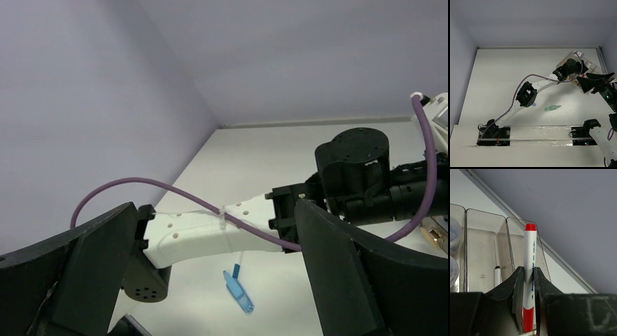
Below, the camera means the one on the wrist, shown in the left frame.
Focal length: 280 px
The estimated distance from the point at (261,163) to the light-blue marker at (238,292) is 15.6 in.
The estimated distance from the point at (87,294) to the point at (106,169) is 33.0 in.
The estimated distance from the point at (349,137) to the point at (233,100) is 30.9 in.
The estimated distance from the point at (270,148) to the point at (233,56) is 12.4 in.
